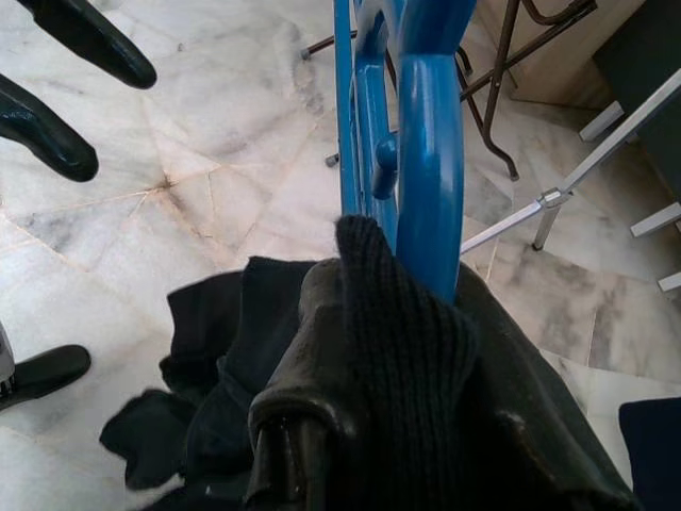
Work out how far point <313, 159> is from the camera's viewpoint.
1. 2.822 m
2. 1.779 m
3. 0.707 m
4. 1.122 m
4. 1.122 m
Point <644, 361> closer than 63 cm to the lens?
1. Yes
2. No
2. No
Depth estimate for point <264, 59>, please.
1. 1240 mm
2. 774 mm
1. 1240 mm
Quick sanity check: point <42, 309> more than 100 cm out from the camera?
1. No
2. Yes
1. No
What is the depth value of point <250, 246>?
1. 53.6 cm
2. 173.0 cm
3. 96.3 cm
3. 96.3 cm
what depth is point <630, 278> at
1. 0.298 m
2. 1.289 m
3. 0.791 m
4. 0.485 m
2. 1.289 m
